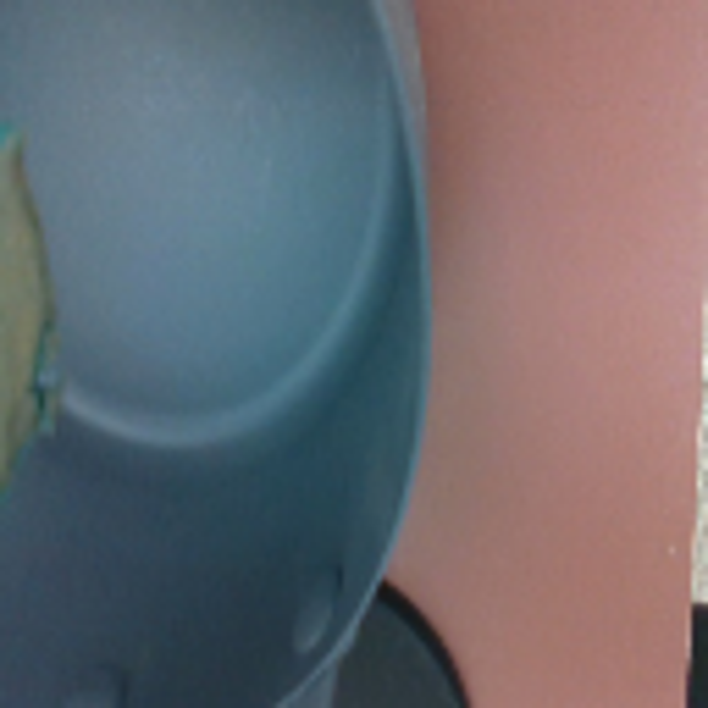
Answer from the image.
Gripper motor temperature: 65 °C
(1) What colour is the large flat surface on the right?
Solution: It is a dusty pink.
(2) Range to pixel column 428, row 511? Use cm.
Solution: Its depth is about 17.3 cm.
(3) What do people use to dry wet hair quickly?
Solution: A hairdryer.
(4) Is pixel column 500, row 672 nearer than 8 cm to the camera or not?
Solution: No
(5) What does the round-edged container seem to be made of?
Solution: It seems to be made of smooth plastic.
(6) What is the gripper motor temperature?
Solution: The gripper motor temperature is 65 °C.
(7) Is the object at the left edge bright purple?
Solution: No, it's yellowish-tan with greenish edges.
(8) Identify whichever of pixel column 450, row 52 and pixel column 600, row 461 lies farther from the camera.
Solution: My answer is pixel column 600, row 461.
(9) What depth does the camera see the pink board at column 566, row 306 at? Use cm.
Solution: 16.0 cm, roughly.
